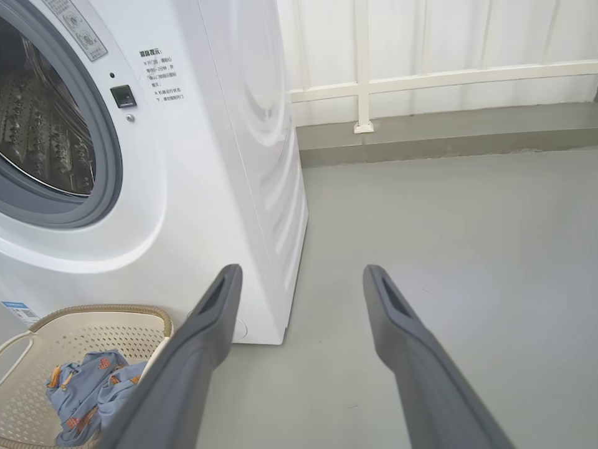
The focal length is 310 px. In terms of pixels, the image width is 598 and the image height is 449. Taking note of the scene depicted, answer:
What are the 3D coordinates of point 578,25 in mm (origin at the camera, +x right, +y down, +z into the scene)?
(808, -576, 857)

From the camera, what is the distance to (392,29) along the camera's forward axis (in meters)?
0.939

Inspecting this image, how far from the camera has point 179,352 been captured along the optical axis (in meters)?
0.068

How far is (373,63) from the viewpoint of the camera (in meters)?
0.995

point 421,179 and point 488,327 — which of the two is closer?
point 488,327

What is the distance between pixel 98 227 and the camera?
434mm

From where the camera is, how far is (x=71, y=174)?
500 mm

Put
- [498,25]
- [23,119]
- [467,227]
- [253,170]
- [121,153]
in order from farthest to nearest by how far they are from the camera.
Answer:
1. [498,25]
2. [467,227]
3. [23,119]
4. [253,170]
5. [121,153]

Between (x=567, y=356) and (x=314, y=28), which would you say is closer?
(x=567, y=356)

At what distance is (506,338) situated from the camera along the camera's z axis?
49.7 cm

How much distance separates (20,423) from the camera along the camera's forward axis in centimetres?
44.2

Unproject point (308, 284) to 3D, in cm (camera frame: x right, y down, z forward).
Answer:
(2.3, 12.9, 65.8)

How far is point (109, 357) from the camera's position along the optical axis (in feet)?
1.615

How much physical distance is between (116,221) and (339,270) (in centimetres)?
44.2

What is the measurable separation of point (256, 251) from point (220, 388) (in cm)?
25.9

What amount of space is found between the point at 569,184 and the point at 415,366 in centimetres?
100.2

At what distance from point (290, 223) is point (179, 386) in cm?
56.5
